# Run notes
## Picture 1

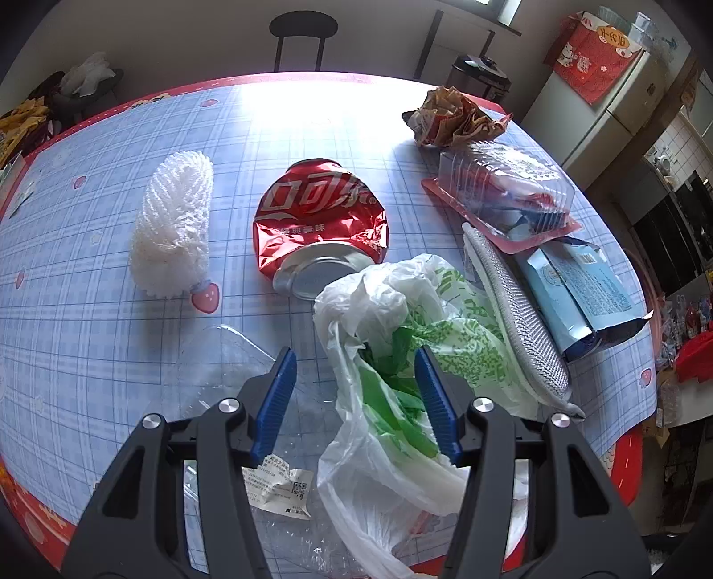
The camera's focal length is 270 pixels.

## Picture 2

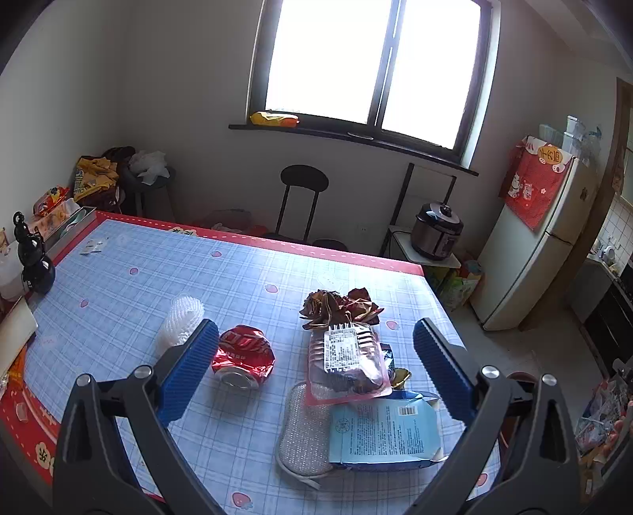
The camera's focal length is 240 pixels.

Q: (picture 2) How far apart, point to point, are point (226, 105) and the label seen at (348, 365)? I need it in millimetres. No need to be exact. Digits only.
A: 1321
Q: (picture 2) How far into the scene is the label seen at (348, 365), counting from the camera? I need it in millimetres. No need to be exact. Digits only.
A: 311
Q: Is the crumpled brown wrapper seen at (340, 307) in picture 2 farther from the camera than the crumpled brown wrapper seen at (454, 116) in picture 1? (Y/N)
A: Y
